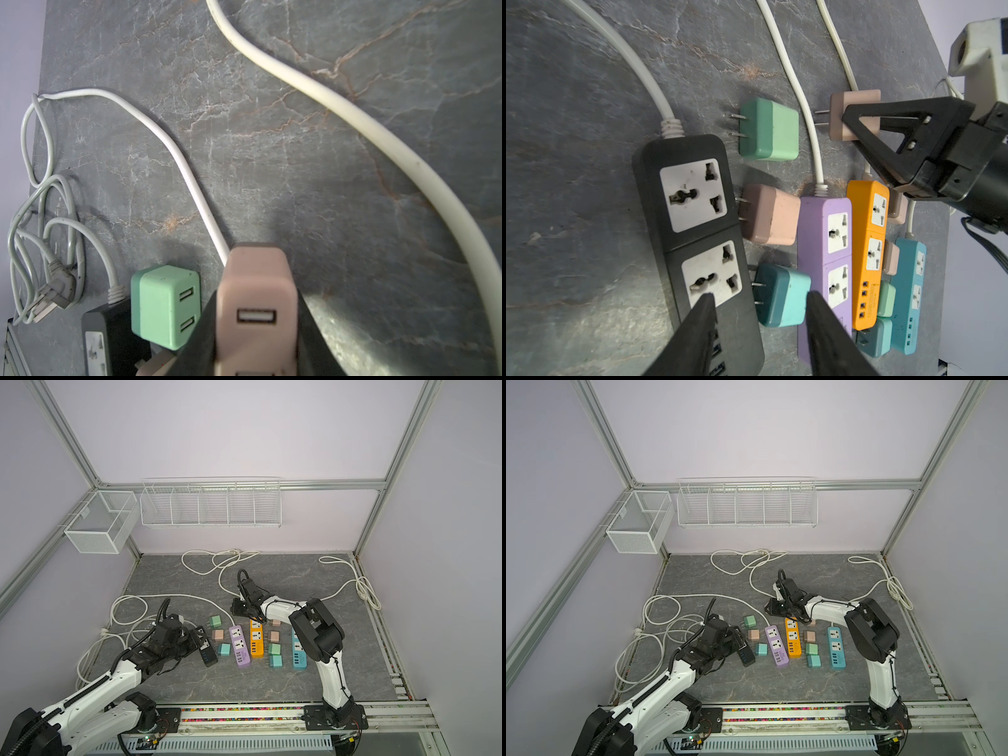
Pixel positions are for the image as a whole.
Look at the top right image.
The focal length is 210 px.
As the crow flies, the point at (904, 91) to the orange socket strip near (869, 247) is 11.7 inches.
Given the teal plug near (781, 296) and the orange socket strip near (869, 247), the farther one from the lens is the orange socket strip.
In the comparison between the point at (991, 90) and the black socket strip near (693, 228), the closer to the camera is the black socket strip near (693, 228).
